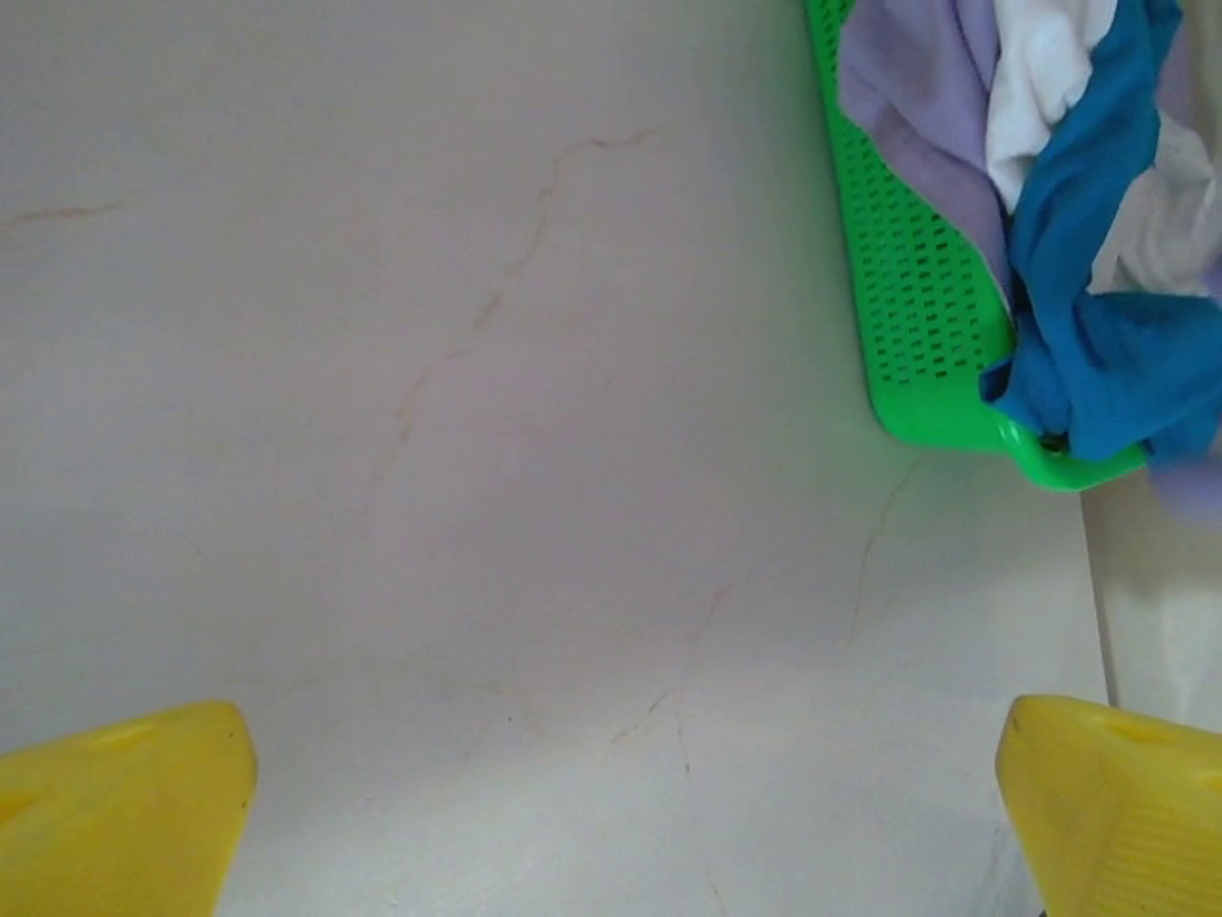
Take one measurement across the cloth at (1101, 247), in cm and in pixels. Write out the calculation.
True span ≈ 18.2 cm
Edge pixels: (1101, 42), (1101, 459)
Span in pixels = 459 - 42 = 417 px
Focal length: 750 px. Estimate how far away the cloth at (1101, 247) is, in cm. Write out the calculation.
Distance from the camera = focal length * true span / span in pixels = 750 * 18.2 / 417 = 32.7 cm
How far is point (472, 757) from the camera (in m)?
0.268
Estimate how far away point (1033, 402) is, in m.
0.325
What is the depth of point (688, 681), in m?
0.332
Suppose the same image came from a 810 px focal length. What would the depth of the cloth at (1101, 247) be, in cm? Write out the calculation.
Distance from the camera = focal length * true span / span in pixels = 810 * 18.2 / 417 = 35.4 cm
